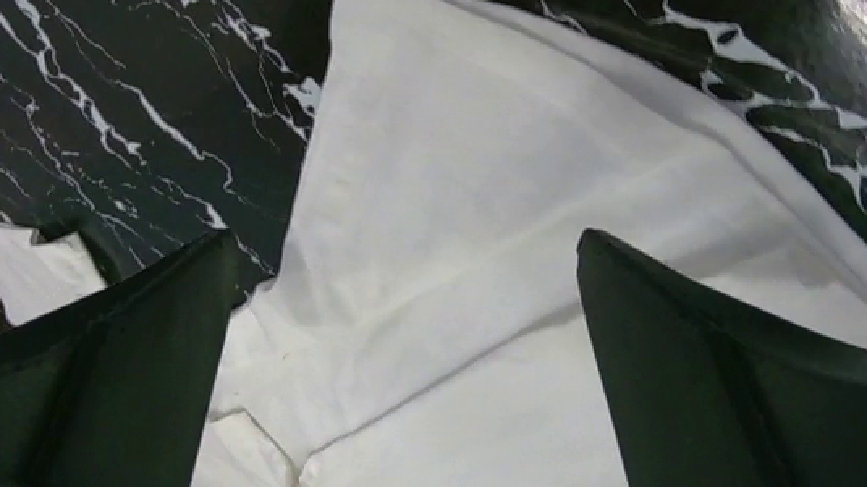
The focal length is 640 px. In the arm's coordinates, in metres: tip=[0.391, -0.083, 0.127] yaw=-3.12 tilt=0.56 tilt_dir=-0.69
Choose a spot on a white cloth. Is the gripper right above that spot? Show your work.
White cloth: pixel (411, 395)
Going straight down, the gripper lands at: (536, 77)
Offset right in the image ≈ -0.059 m
Offset up in the image ≈ -0.214 m
Image right, in the arm's axes = (cos(yaw), sin(yaw)) = (cos(-3.12), sin(-3.12)) = (-1.000, -0.022)
Image up, in the arm's axes = (-sin(yaw), cos(yaw)) = (0.022, -1.000)
Move = offset right × image right + offset up × image up = -0.059 × (-1.000, -0.022) + (-0.214) × (0.022, -1.000) = (0.054, 0.215) m
New position = tip + move = (0.391, -0.083) + (0.054, 0.215) = (0.445, 0.132) m
Distance to move = √(0.054² + 0.215²) = 0.222 m
Lined up (within 0.02 m)? 0.222 ≥ 0.02, so no
